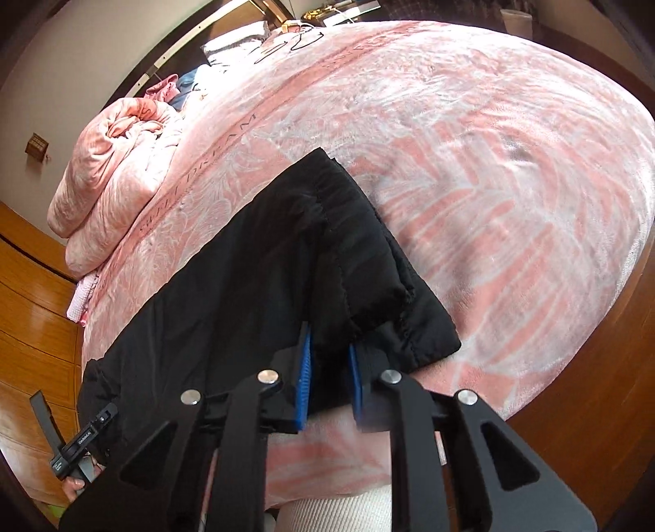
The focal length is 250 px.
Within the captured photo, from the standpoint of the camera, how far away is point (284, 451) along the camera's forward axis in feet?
0.405

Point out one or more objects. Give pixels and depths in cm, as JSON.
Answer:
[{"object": "bed", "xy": [512, 164], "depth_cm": 14.5}, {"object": "pants", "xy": [287, 287], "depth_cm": 16.7}]

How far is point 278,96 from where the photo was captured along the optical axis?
418mm

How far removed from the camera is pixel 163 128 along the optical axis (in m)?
0.714

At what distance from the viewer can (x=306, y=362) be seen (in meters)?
0.090

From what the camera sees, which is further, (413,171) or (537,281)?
(413,171)

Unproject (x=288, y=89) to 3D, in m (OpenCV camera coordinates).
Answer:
(-0.083, -0.368, 0.414)

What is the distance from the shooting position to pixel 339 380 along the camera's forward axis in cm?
12.0

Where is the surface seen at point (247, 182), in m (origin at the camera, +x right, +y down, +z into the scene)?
(-0.109, -0.114, 0.309)

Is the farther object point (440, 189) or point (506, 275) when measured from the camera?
point (440, 189)

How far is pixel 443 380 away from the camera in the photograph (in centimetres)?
11.4

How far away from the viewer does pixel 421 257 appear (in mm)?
154

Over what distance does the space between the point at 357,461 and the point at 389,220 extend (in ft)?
0.525

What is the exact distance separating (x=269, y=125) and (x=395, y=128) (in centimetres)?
24.0

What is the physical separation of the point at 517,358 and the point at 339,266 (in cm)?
11.1

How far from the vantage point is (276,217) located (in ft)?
0.643

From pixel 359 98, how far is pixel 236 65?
1.265m

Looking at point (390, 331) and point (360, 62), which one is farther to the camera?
point (360, 62)
